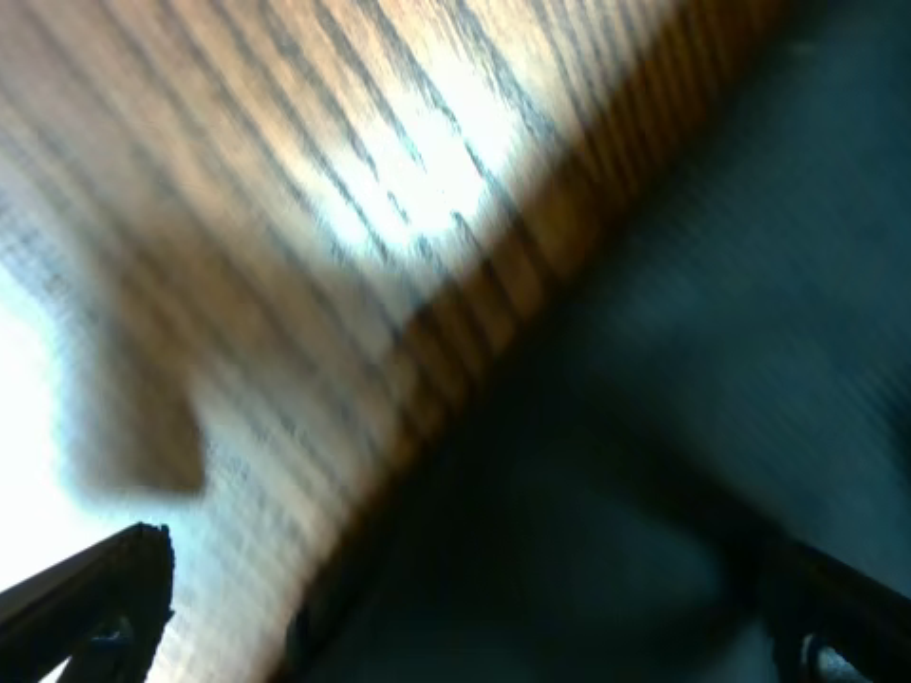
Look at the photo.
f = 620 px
The depth at the black cloth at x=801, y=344 is 10 centimetres.
In the camera picture, the jaws need to travel toward the black cloth by going up.
Relative to my fingers, the black cloth is on my right.
